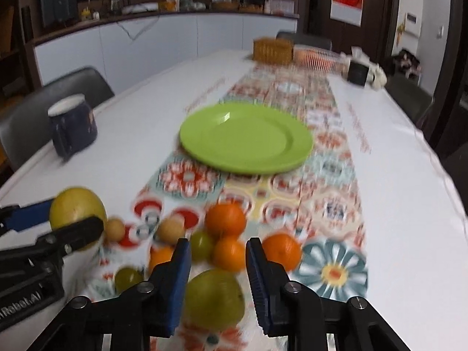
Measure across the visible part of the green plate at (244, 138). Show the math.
Actual span ~ 21.4 cm
Edges: (179, 134), (312, 143)
Span in the image = sqrt((312 - 179)**2 + (143 - 134)**2) = 133 px
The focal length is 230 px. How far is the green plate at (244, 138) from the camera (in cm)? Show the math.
Distance from the camera = focal length * actual span / span in the image = 230 * 21.4 / 133 = 37.0 cm
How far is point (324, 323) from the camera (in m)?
0.054
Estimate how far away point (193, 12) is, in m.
1.532
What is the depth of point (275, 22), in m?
1.508
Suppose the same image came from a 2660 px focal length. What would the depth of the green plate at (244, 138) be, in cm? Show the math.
Distance from the camera = focal length * actual span / span in the image = 2660 * 21.4 / 133 = 428.0 cm
